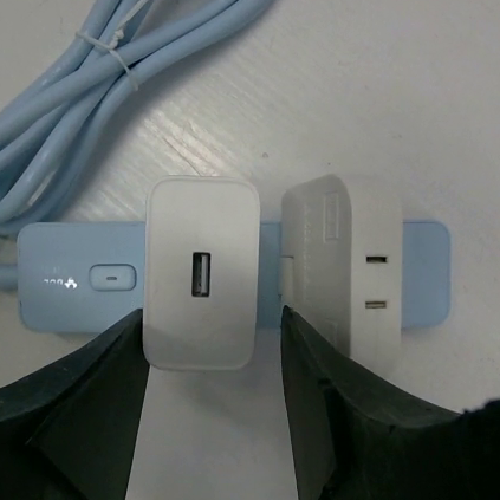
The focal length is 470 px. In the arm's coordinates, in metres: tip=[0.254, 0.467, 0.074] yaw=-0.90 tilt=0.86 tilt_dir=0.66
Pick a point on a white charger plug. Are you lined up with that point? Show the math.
White charger plug: pixel (341, 271)
Where the gripper would land, going straight down: (213, 321)
Error right in the picture: about 0.035 m
Error up in the picture: about 0.017 m
Picture right, in the arm's axes = (cos(yaw), sin(yaw)) = (cos(-0.90), sin(-0.90)) = (0.622, -0.783)
Picture up, in the arm's axes = (-sin(yaw), cos(yaw)) = (0.783, 0.622)
Move = error right * picture right + error up * picture up = 0.035 * (0.622, -0.783) + 0.017 * (0.783, 0.622) = (0.035, -0.017) m
Target = tip + move = (0.254, 0.467) + (0.035, -0.017) = (0.289, 0.450) m
Distance to move = sqrt(0.035^2 + (-0.017)^2) = 0.039 m
Lined up (within 0.02 m)? 0.039 >= 0.02, so no
